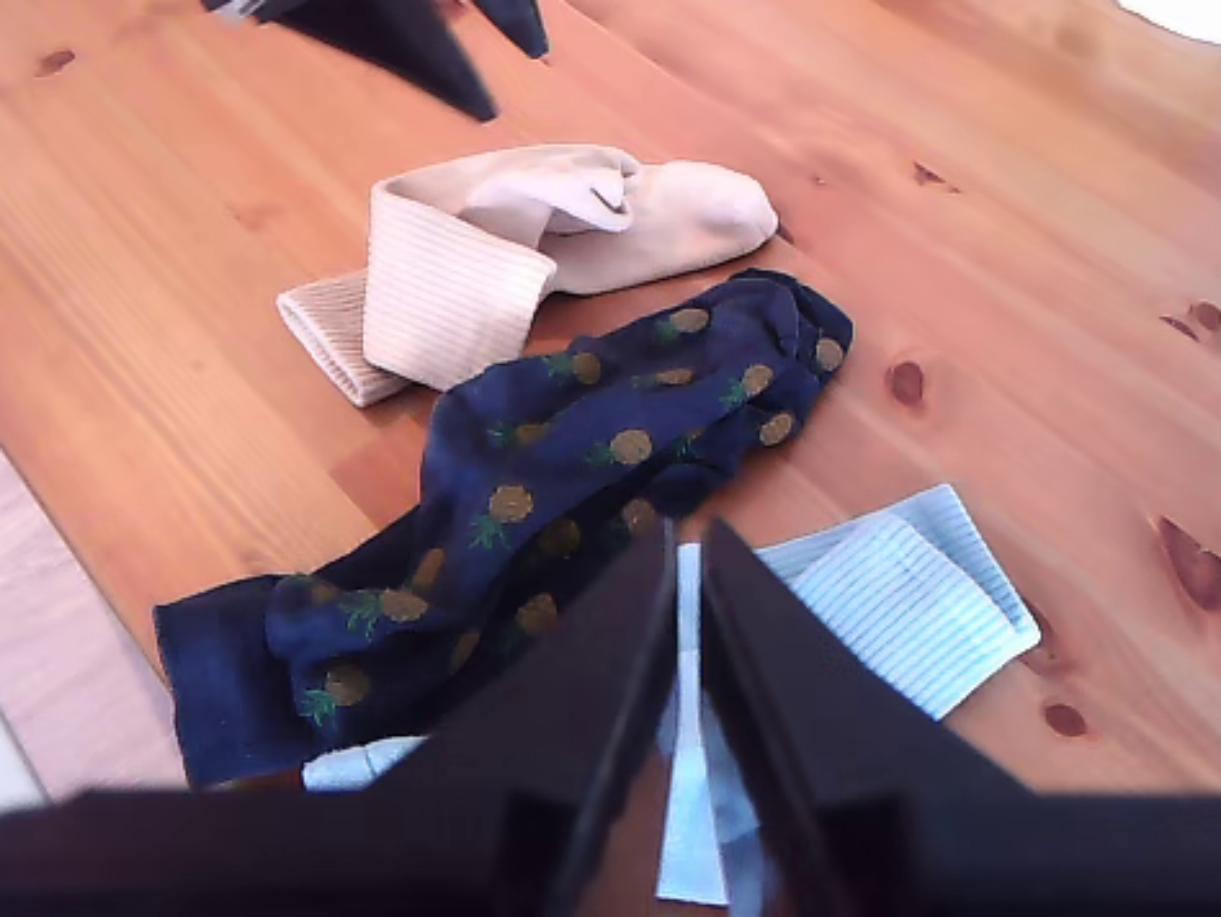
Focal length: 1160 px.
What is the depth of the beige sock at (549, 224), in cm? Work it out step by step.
True size ≈ 18.7 cm
Opposite edges: (299, 338), (686, 162)
Size in pixels = √((686 − 299)² + (338 − 162)²) = 425 px
Depth = focal length × true size ÷ size in pixels = 1160 × 18.7 ÷ 425 = 51.0 cm
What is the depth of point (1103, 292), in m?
0.54
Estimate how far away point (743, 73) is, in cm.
63.9
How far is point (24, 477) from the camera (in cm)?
45.1
